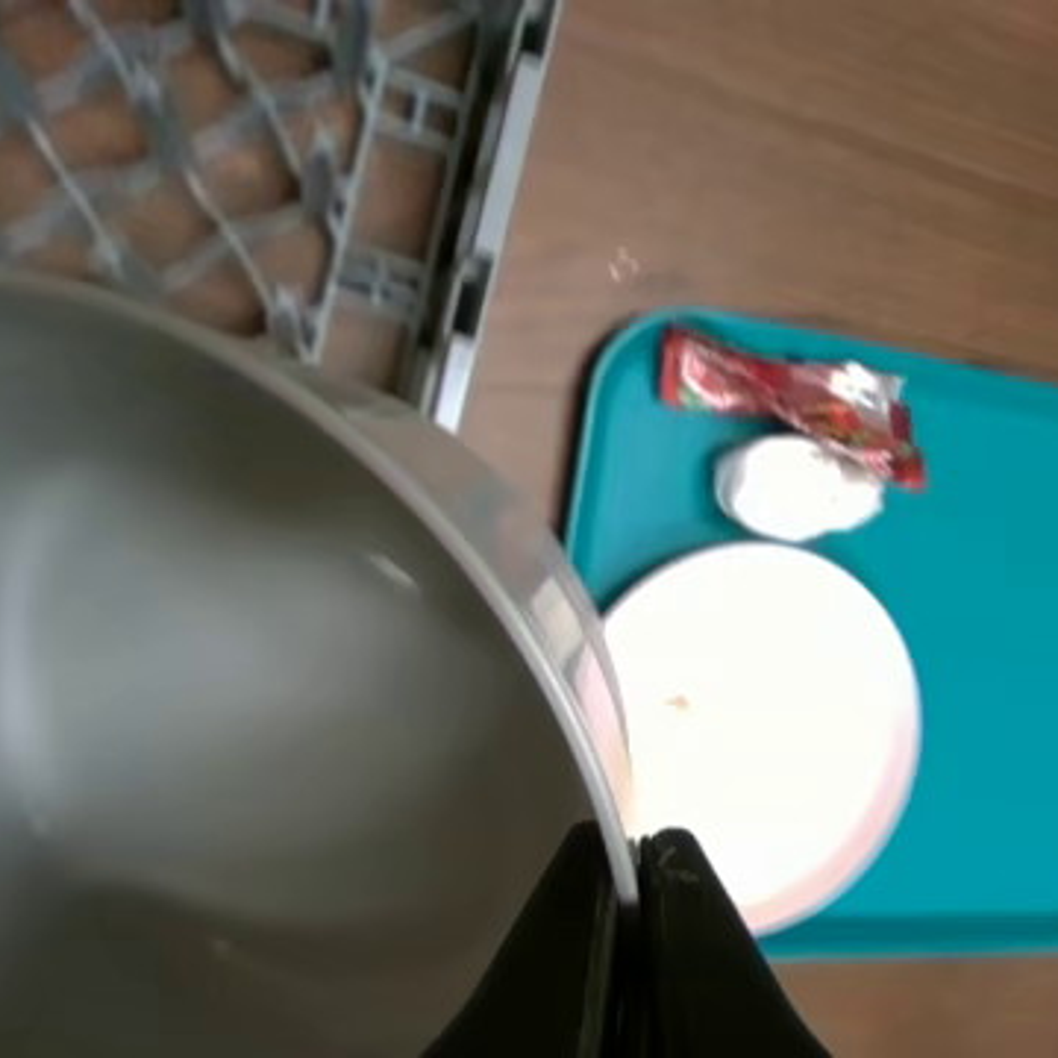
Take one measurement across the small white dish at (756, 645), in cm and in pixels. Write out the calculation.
True span ~ 19.0 cm
Opposite edges: (747, 545), (795, 922)
Span in pixels = sqrt((795 - 747)**2 + (922 - 545)**2) = 380 px
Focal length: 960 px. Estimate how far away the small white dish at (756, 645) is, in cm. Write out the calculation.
Distance from the camera = focal length * true span / span in pixels = 960 * 19.0 / 380 = 48.0 cm
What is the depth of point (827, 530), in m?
0.476
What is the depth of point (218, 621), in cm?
13.0
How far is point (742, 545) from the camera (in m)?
0.438
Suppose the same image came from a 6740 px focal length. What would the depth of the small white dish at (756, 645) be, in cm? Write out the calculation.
Distance from the camera = focal length * true span / span in pixels = 6740 * 19.0 / 380 = 337.0 cm
